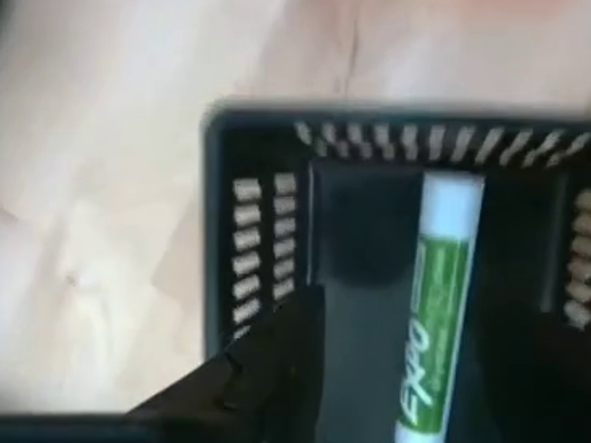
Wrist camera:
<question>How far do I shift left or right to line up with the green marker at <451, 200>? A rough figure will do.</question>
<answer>right 16 millimeters</answer>
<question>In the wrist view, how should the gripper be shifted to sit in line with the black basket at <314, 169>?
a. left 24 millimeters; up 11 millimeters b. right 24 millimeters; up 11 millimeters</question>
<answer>a</answer>
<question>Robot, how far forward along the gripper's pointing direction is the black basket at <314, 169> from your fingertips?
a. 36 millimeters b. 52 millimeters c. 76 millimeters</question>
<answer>c</answer>
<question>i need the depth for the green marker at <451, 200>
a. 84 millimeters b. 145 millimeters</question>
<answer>b</answer>
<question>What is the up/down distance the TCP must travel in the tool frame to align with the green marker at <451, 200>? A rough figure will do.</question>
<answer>up 11 millimeters</answer>
